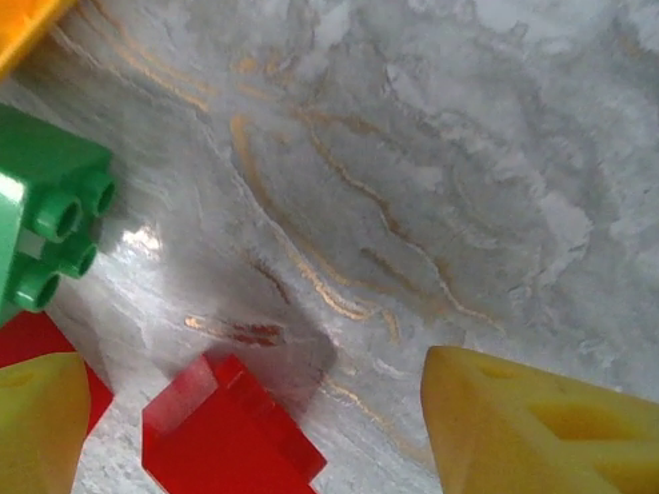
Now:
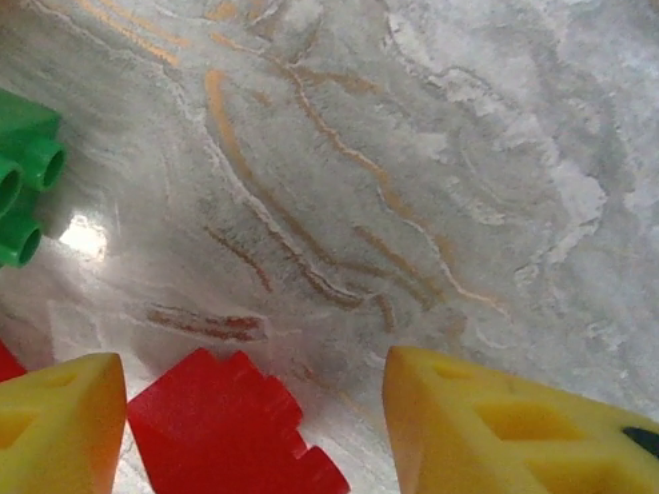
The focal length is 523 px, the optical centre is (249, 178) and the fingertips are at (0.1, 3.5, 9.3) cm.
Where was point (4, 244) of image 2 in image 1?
[67, 260]
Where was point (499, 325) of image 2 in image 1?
[496, 339]
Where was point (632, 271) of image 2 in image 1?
[621, 294]
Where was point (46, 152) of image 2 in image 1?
[99, 185]
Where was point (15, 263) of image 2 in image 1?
[75, 275]
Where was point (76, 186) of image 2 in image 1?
[126, 211]
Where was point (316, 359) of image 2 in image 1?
[329, 364]
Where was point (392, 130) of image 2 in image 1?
[393, 165]
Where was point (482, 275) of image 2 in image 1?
[478, 294]
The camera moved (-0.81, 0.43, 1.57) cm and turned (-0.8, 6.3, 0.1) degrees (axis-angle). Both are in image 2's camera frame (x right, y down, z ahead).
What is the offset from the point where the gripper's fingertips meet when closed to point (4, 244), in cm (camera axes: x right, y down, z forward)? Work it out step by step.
In image 1: (67, 260)
Lens distortion: small, but there's too little parallax to triangulate reliably
Depth by eye ~ 9.1 cm
Right of the camera = (x - centre x) * depth / focal length = (4 - 249) * 9.1 / 523 = -4.3 cm
Down from the camera = (y - centre y) * depth / focal length = (244 - 178) * 9.1 / 523 = 1.1 cm
From the fingertips = (right, down, depth) - fingertips = (-4.3, 1.1, 9.1) - (0.1, 3.5, 9.3) = (-4.4, -2.4, -0.2) cm
Between the fingers? no
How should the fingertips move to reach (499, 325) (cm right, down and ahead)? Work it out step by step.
In image 1: (496, 339)
Lens distortion: small
With the camera's turn undone = (496, 339) rotated by (0.8, -6.3, -0.1) degrees = (428, 324)
Disparity in x = 428 - 499 = -71 px
Pixels from centre = 428 - 249 = 179 px
Depth = (focal length * move right - pixels from centre * move ahead) / disparity = (523 * (-0.81) - 179 * 1.57) / (-71) = (-423.63 - 281.03) / (-71) = -704.66 / (-71) = 9.9 cm
Right of the camera = (x - centre x) * depth / focal length = (499 - 249) * 9.9 / 523 = 4.7 cm
Down from the camera = (y - centre y) * depth / focal length = (325 - 178) * 9.9 / 523 = 2.8 cm
From the fingertips = (right, down, depth) - fingertips = (4.7, 2.8, 9.9) - (0.1, 3.5, 9.3) = (4.6, -0.7, 0.6) cm
Between the fingers? maybe
